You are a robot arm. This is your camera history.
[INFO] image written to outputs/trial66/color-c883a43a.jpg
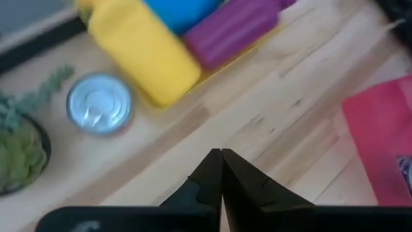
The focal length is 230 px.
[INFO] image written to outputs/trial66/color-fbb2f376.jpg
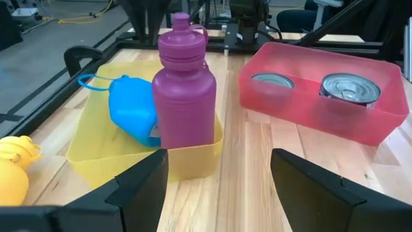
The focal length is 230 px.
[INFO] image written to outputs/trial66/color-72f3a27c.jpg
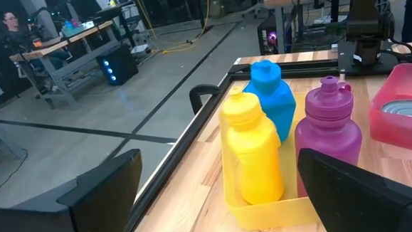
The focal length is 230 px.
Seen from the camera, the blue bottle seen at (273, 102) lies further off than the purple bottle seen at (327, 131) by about 13 cm.
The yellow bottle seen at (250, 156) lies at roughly 30 cm from the camera.
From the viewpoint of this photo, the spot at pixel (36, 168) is 223 cm away.
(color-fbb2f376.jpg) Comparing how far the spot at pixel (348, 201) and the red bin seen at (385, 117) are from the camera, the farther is the red bin seen at (385, 117).
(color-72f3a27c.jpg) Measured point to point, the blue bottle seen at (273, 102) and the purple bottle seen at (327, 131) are 14 cm apart.
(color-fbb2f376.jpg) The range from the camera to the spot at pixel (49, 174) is 32 cm.
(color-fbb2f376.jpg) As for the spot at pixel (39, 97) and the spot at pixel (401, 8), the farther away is the spot at pixel (39, 97).
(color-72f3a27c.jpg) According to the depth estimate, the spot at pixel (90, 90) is 373 cm from the camera.
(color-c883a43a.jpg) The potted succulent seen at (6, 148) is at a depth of 24 cm.
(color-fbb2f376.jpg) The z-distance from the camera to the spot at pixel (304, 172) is 8 cm.
